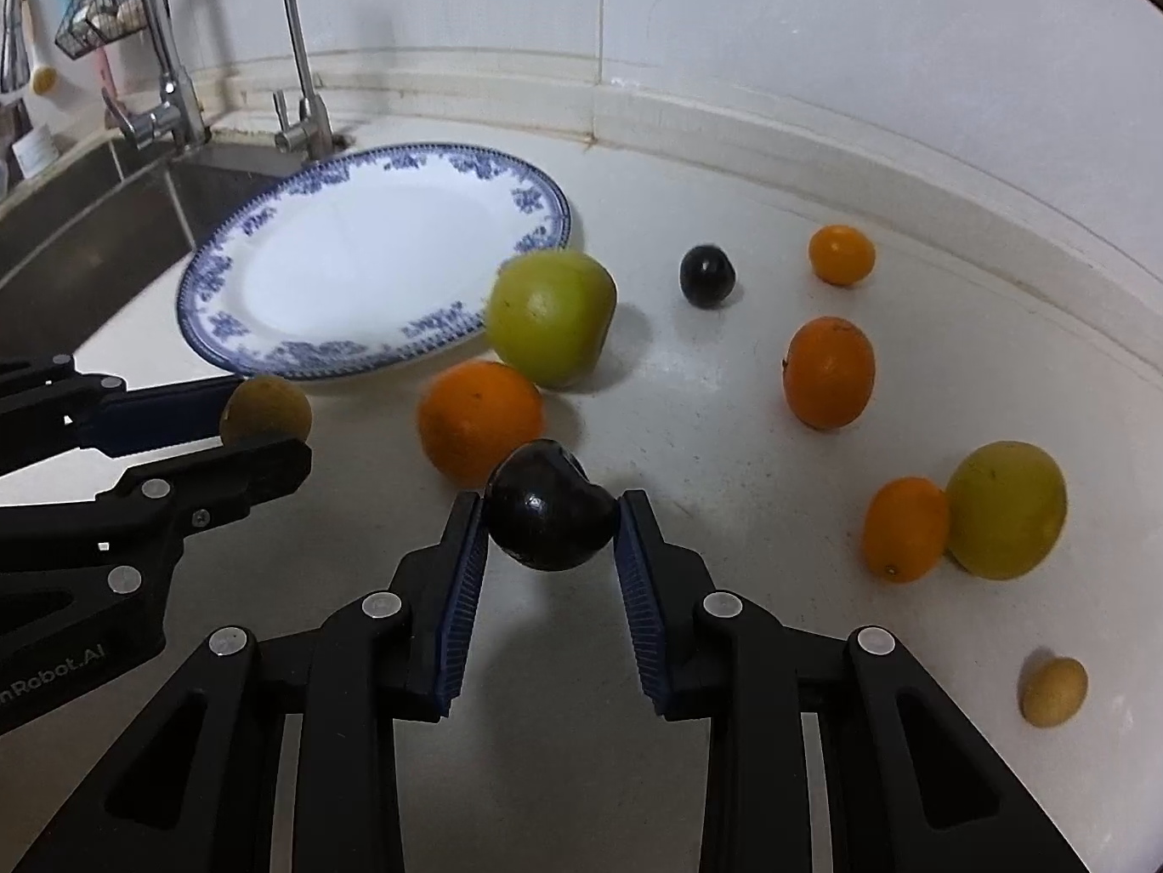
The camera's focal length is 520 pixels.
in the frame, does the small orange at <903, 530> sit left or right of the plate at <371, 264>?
Right.
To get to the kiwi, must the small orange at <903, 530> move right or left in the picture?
Left.
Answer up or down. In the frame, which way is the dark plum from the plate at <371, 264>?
Down.
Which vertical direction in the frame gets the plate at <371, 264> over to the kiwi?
Down.
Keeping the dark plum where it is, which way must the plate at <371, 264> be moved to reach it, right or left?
Right.
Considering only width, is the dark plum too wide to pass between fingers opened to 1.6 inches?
No.
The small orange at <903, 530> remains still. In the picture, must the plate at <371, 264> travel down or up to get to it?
Down.
